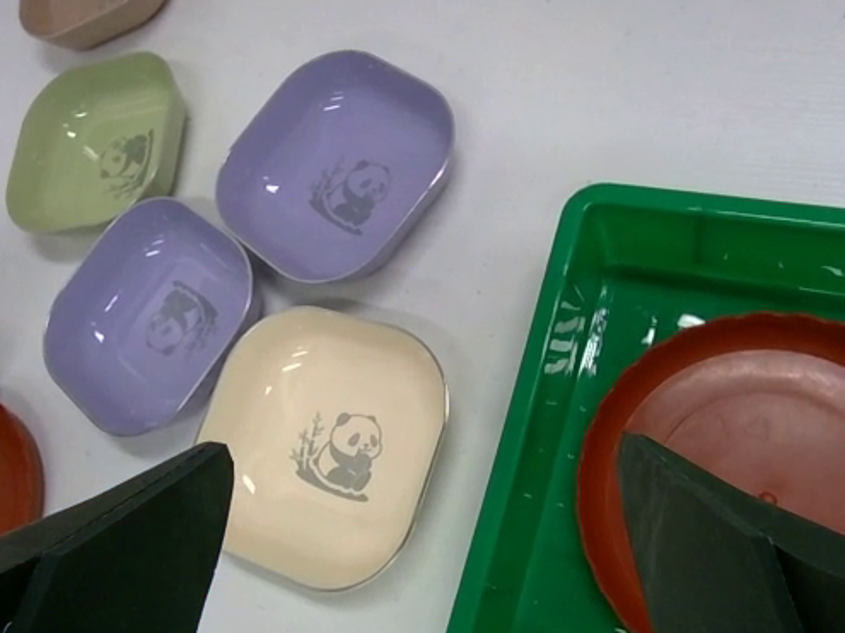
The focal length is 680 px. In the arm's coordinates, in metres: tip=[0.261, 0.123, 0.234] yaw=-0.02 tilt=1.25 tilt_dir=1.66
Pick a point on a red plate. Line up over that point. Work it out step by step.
Red plate: at (806, 412)
Where the gripper would land: (573, 542)
Offset right in the picture ≈ 0.115 m
Offset up in the picture ≈ 0.054 m
Picture right, in the arm's axes = (cos(yaw), sin(yaw)) = (cos(-0.02), sin(-0.02)) = (1.000, -0.020)
Picture up, in the arm's axes = (-sin(yaw), cos(yaw)) = (0.020, 1.000)
Move = offset right · picture right + offset up · picture up = 0.115 · (1.000, -0.020) + 0.054 · (0.020, 1.000) = (0.116, 0.052) m
New position = tip + move = (0.261, 0.123) + (0.116, 0.052) = (0.377, 0.175) m
Length of the move = √(0.116² + 0.052²) = 0.127 m
Lined up to begin with (within 0.02 m)? 0.127 ≥ 0.02, so no
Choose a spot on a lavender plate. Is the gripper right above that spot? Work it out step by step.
Lavender plate: at (335, 169)
Where the gripper would land: (573, 542)
Offset right in the picture ≈ -0.138 m
Offset up in the picture ≈ 0.245 m
Picture right, in the arm's axes = (cos(yaw), sin(yaw)) = (cos(-0.02), sin(-0.02)) = (1.000, -0.020)
Picture up, in the arm's axes = (-sin(yaw), cos(yaw)) = (0.020, 1.000)
Move = offset right · picture right + offset up · picture up = -0.138 · (1.000, -0.020) + 0.245 · (0.020, 1.000) = (-0.133, 0.248) m
New position = tip + move = (0.261, 0.123) + (-0.133, 0.248) = (0.128, 0.371) m
Length of the move = √((-0.133)² + 0.248²) = 0.281 m
Lined up (within 0.02 m)? 0.281 ≥ 0.02, so no
